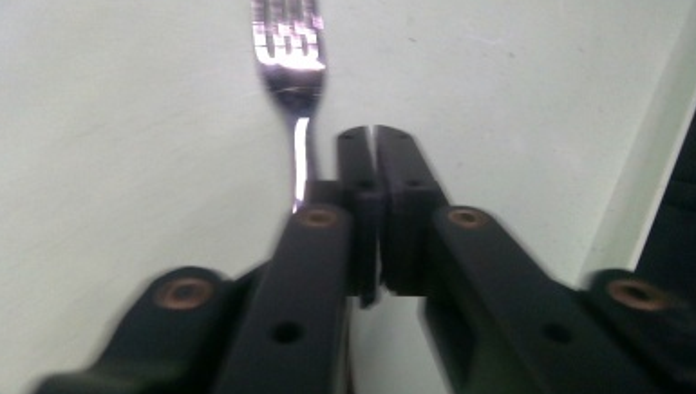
est. distance the pale tray floor seen at [521, 80] to the fork seen at [293, 62]:
91 mm
estimated depth of point [306, 58]:
145 mm
3D dist point [494, 141] to point [192, 210]:
112 mm
